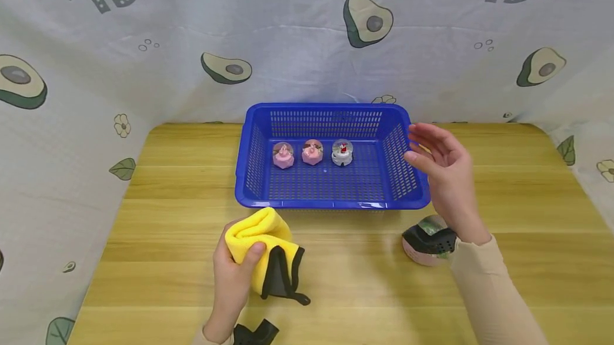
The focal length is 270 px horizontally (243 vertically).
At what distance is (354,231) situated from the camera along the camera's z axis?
56.3 cm

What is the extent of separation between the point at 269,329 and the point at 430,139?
14.24 inches

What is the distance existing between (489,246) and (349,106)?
378mm

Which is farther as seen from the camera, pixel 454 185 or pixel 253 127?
pixel 253 127

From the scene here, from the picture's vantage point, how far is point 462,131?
2.268ft

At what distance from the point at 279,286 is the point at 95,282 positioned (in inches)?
14.24

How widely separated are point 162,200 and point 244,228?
32.1 centimetres

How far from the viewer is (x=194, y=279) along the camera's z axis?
0.491 m

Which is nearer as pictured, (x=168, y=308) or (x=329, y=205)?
(x=168, y=308)

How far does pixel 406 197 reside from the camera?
53.5cm

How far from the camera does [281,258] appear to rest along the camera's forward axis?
35.0 centimetres

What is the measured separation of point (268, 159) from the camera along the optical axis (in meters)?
0.625

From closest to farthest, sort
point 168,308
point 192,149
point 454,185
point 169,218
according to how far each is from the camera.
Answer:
point 454,185
point 168,308
point 169,218
point 192,149

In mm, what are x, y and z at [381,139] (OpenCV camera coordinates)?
(176, -86, 645)

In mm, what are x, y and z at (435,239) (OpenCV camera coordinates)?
(161, 93, 355)

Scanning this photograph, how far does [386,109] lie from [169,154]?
1.669 feet

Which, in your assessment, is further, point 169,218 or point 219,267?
point 169,218

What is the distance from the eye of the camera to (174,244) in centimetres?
53.2

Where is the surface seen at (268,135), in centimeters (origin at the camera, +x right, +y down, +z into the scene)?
(-9.1, -9.7, 64.0)

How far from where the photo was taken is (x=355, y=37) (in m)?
0.458

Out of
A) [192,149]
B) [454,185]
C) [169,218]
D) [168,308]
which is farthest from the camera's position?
[192,149]

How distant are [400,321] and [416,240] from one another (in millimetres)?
220

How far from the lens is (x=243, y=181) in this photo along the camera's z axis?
49.7 cm
